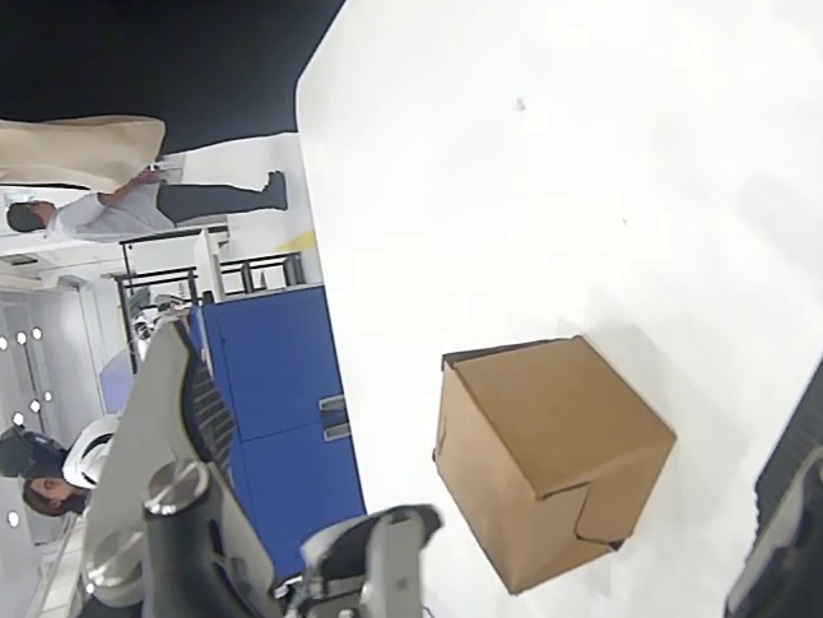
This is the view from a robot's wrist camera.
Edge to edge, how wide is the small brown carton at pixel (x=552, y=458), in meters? ~0.105 m.
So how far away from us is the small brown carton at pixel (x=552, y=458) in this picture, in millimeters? ~262 mm.
